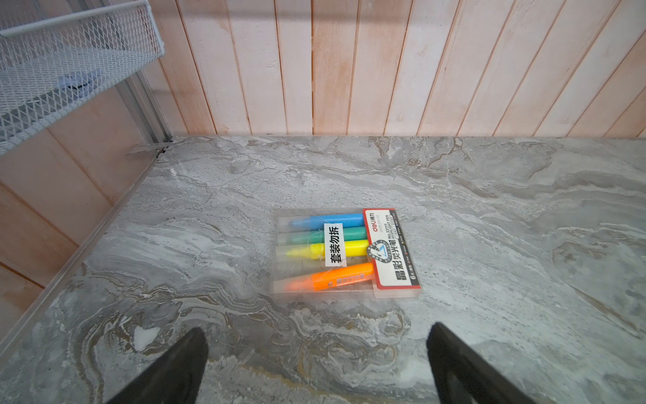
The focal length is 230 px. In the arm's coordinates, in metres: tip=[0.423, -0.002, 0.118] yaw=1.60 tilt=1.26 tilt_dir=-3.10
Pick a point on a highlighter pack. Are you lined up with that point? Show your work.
Highlighter pack: at (342, 256)
Spot straight below the gripper: (316, 389)
Gap right in the picture: about 0.026 m
Gap up in the picture: about 0.095 m
Picture right, in the arm's axes = (cos(yaw), sin(yaw)) = (cos(1.60), sin(1.60)) = (-0.029, 1.000)
Picture up, in the arm's axes = (-sin(yaw), cos(yaw)) = (-1.000, -0.029)
Move = gap right * picture right + gap up * picture up = 0.026 * (-0.029, 1.000) + 0.095 * (-1.000, -0.029) = (-0.096, 0.023) m
Target = tip + move = (0.423, -0.002) + (-0.096, 0.023) = (0.327, 0.021) m
Distance to move = sqrt((-0.096)^2 + 0.023^2) = 0.099 m
Lined up (within 0.02 m)? 0.099 >= 0.02, so no
